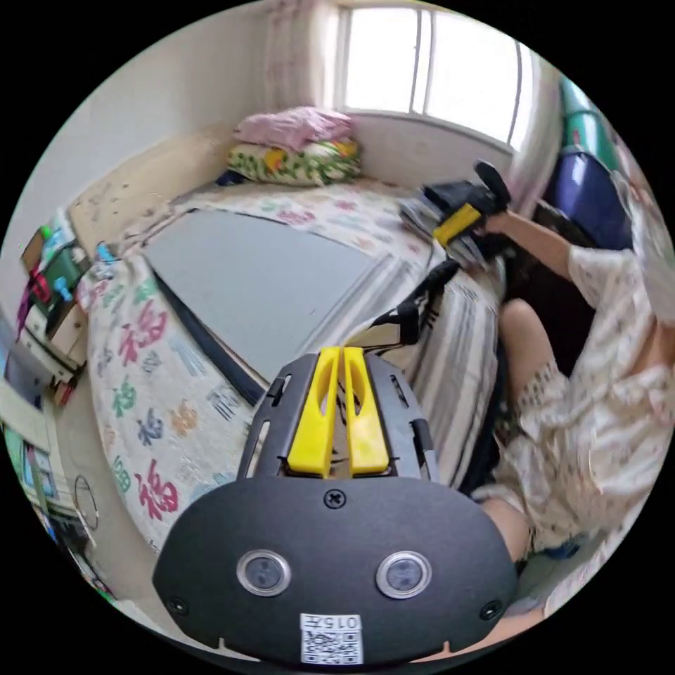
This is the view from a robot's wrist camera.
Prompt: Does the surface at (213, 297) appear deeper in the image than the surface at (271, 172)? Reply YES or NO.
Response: NO

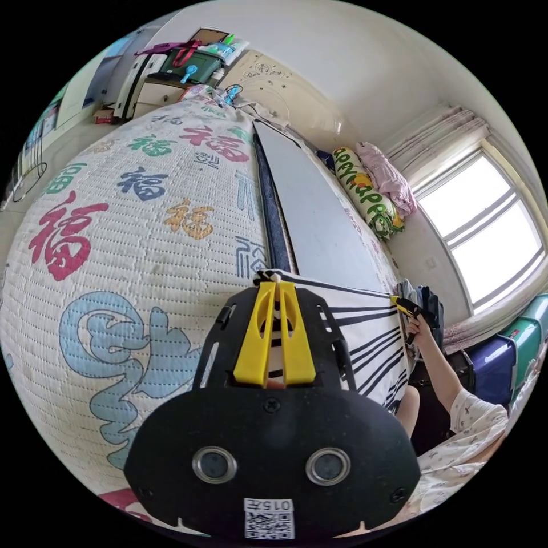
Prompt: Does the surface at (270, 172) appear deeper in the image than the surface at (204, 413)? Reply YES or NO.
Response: YES

